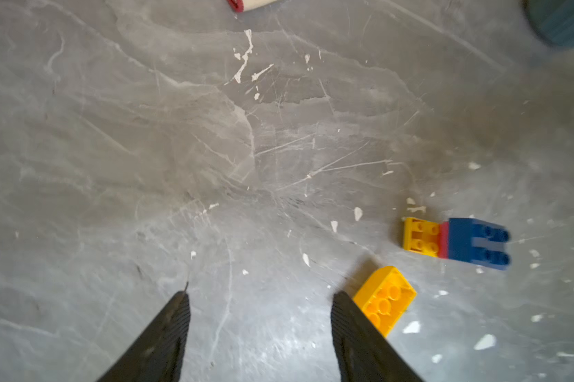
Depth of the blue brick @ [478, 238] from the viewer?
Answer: Approx. 7.2 in.
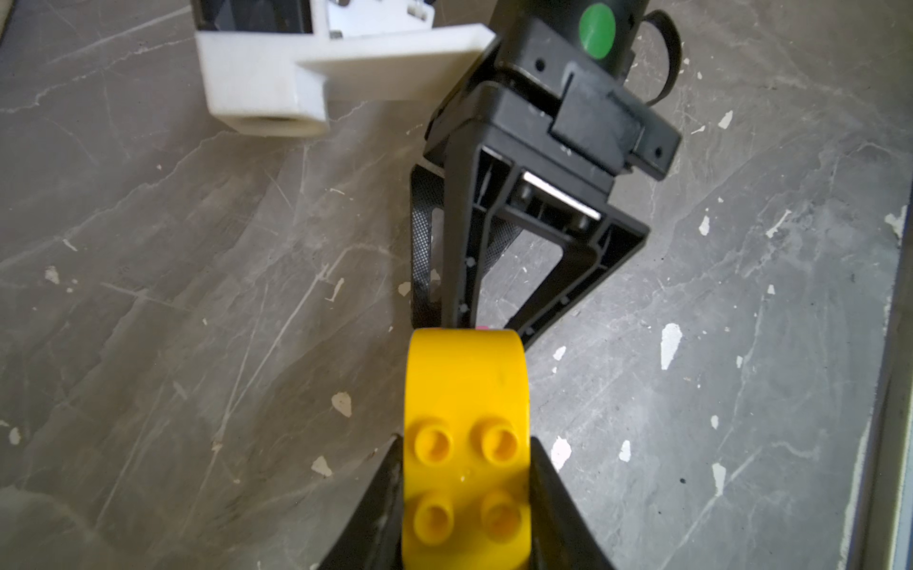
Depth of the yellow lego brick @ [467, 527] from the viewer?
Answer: Approx. 2.9 in.
